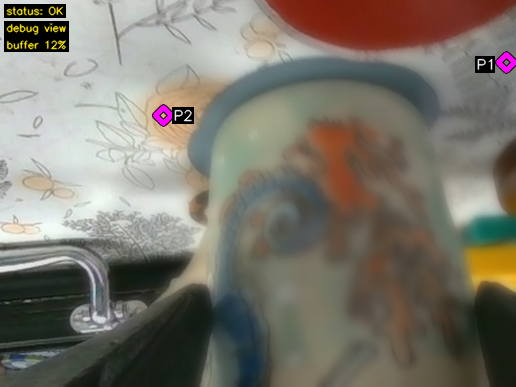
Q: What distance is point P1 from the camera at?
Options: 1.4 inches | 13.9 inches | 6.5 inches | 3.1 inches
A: 6.5 inches
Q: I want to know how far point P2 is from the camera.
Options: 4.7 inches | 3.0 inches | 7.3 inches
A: 7.3 inches
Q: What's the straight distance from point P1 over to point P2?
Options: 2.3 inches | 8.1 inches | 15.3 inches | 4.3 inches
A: 4.3 inches
